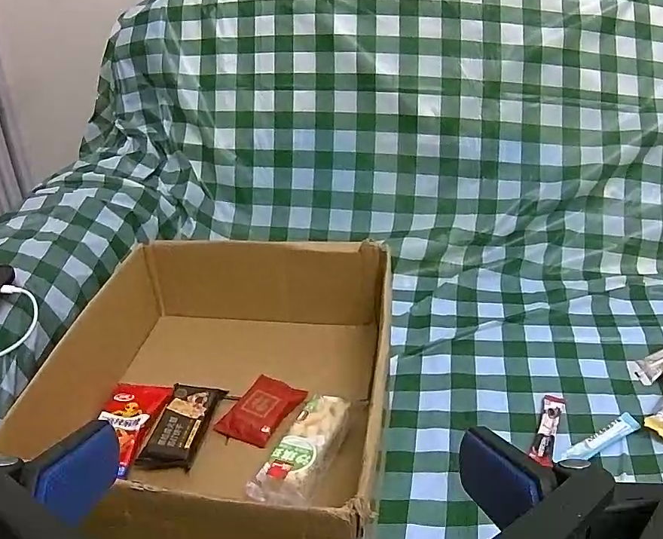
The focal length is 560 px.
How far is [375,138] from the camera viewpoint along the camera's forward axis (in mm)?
792

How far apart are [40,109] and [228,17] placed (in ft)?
1.806

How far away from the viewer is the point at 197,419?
0.484 m

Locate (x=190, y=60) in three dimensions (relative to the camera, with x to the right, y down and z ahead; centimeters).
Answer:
(-20.9, -32.0, 80.2)

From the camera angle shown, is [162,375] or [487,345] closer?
[162,375]

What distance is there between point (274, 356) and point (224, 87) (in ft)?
1.424

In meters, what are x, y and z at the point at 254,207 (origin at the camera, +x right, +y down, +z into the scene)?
(-0.115, -0.093, 0.841)

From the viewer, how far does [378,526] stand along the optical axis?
0.425 m

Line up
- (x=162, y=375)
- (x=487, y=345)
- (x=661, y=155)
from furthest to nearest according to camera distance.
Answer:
(x=661, y=155), (x=487, y=345), (x=162, y=375)

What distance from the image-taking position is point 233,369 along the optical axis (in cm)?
57.4

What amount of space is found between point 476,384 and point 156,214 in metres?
0.488

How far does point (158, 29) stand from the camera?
0.792m

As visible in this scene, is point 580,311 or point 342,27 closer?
point 580,311

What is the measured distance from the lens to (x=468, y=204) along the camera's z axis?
771mm

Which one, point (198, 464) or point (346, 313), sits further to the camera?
point (346, 313)

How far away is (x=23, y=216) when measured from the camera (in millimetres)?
633

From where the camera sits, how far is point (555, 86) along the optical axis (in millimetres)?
729

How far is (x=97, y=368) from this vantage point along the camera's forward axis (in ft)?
1.670

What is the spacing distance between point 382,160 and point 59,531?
2.504 feet

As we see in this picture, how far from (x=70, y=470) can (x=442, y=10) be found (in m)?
0.783

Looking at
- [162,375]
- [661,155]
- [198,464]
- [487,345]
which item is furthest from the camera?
[661,155]

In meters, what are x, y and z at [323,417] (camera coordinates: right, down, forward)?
(-0.006, 0.125, 0.470)

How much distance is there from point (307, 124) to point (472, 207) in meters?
0.265
